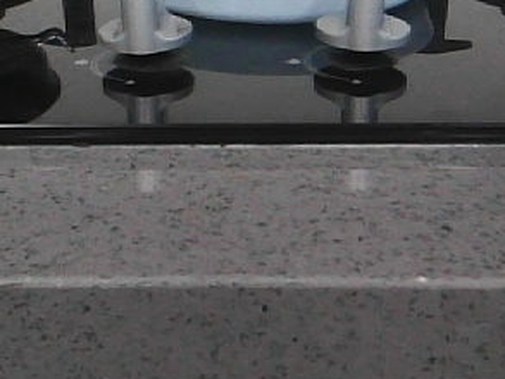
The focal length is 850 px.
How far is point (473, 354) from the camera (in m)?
0.241
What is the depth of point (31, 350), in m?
0.242
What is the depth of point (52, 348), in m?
0.242
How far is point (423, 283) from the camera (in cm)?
23.4
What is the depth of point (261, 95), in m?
0.860
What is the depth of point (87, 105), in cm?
86.7
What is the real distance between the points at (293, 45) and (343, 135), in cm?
11.4
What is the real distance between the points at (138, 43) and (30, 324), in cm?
14.6
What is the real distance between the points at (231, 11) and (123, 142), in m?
0.125
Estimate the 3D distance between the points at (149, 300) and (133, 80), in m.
0.142
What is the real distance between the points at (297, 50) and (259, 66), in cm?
2.0
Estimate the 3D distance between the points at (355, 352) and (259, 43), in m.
0.207
